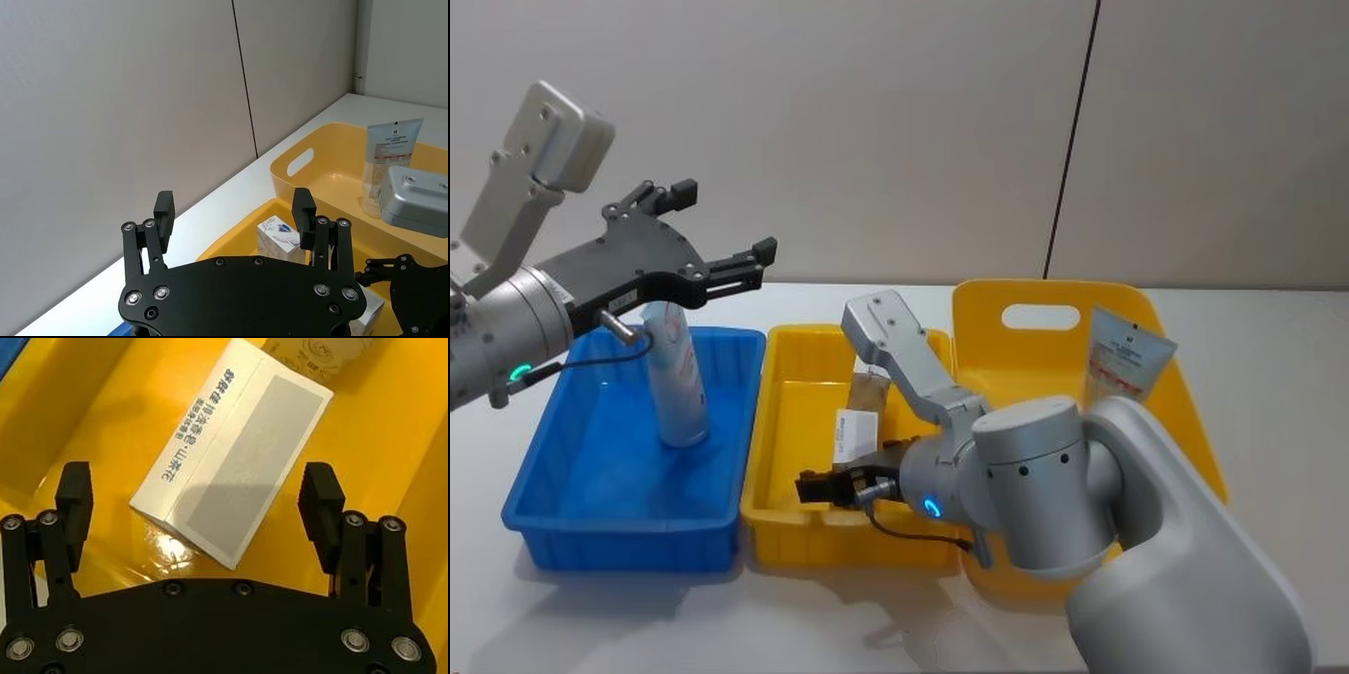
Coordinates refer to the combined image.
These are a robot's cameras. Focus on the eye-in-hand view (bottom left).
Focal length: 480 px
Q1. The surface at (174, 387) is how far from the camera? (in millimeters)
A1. Roughly 239 millimeters.

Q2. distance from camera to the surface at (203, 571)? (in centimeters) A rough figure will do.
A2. 23 centimeters, roughly.

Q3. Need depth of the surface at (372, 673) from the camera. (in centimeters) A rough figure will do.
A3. Estimated at 11 centimeters.

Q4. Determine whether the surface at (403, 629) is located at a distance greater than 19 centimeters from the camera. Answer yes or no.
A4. no

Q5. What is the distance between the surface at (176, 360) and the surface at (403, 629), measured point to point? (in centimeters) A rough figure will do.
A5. It comes to 17 centimeters.

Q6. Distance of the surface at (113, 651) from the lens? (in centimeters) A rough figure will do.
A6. It's roughly 11 centimeters from the lens.

